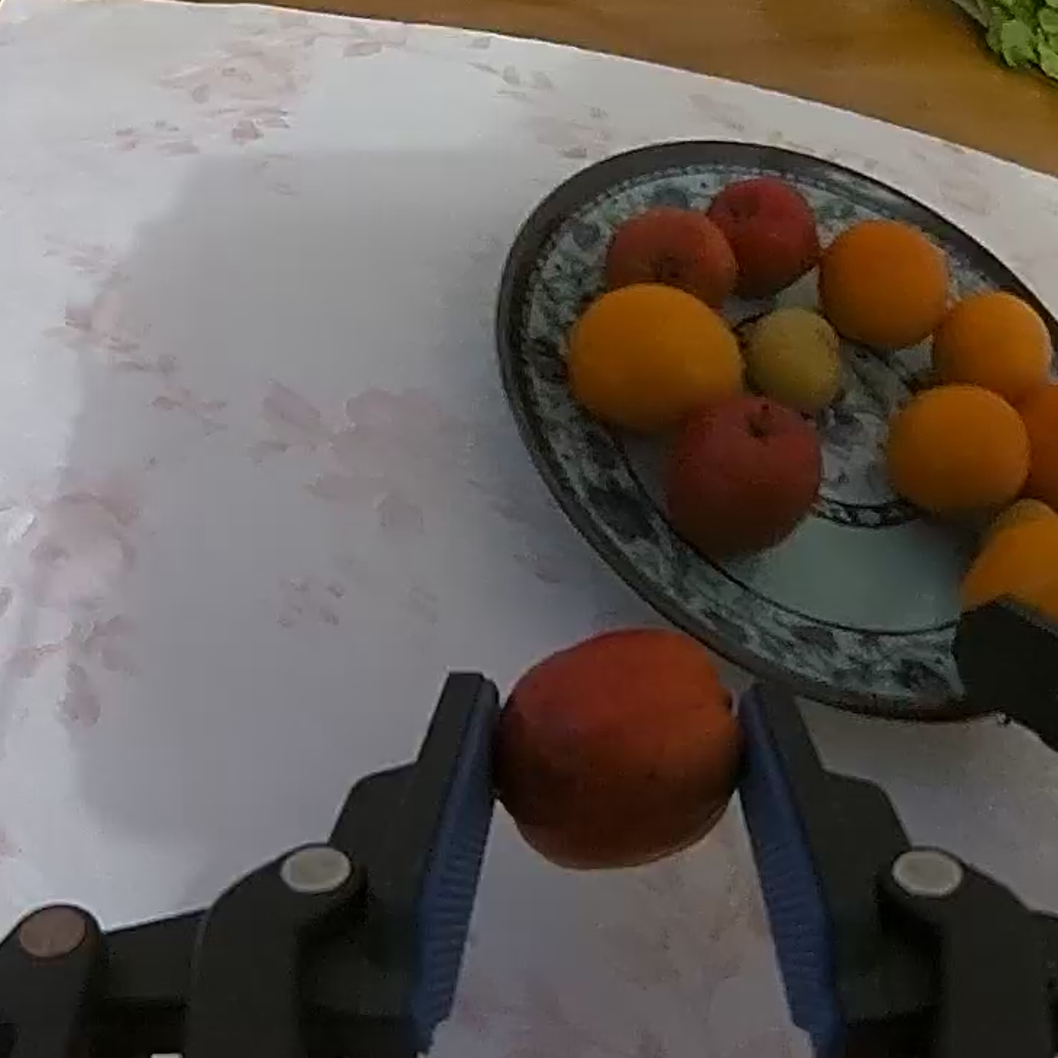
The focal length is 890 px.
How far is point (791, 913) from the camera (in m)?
0.085
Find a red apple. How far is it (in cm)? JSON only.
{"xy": [619, 744], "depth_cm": 10.6}
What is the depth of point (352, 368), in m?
0.196
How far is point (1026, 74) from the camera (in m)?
0.436
